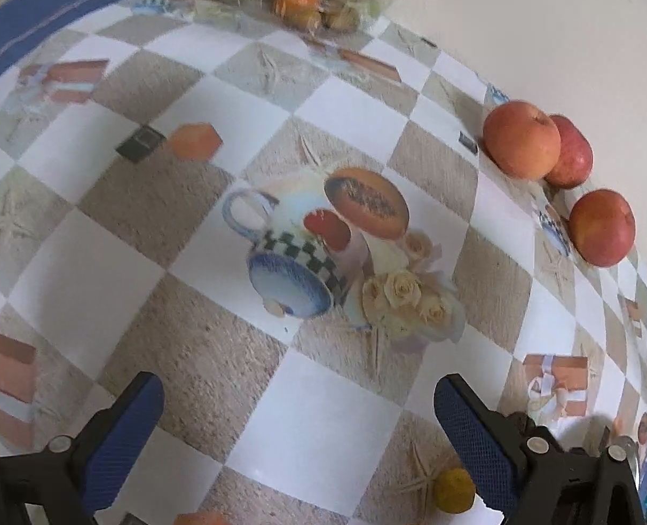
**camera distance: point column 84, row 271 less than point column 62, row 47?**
yes

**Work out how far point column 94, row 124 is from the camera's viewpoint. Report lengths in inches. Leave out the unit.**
5.8

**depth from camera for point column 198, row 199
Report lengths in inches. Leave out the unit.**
6.0

